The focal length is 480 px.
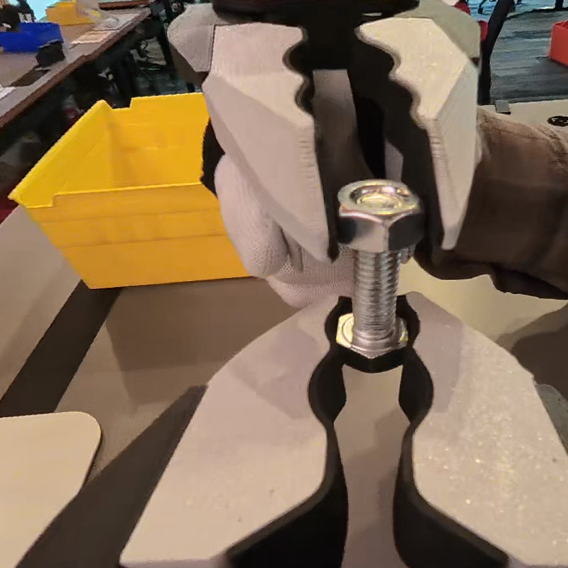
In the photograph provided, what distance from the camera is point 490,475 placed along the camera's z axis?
0.067 m

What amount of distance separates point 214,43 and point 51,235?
1.128ft

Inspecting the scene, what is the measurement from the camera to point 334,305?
11.9 cm

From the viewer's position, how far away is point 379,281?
95 millimetres

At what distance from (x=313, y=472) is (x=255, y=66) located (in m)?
0.100

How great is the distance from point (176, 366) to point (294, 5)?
0.289 meters

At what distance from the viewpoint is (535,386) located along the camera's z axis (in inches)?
3.29

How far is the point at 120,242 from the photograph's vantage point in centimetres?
44.4

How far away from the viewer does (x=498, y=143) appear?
0.849 feet

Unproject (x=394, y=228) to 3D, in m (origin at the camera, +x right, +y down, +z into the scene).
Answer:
(0.020, -0.009, 0.084)

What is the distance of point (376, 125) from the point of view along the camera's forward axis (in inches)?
6.83

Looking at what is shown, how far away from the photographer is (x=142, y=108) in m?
0.579

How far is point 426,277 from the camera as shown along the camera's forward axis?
16.54 inches

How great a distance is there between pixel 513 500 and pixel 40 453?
0.354 m

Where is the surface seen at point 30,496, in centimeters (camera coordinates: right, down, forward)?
(-15.5, 13.6, 32.0)

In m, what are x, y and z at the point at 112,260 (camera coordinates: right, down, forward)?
(-0.143, -0.016, 0.459)
